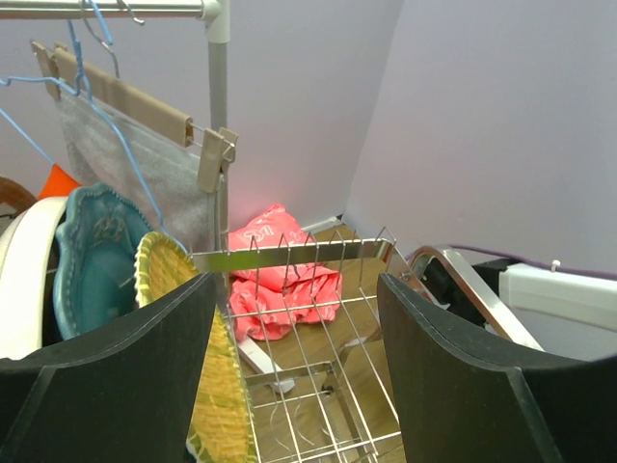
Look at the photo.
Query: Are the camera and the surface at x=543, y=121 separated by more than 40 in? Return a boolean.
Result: False
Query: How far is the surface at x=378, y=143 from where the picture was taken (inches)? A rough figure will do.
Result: 38 in
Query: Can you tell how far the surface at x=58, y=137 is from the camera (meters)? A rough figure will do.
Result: 0.54 m
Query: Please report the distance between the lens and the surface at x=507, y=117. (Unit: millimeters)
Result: 706 mm
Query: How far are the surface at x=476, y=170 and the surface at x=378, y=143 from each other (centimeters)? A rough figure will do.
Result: 27 cm
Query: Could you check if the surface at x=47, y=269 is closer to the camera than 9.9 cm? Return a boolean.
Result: False
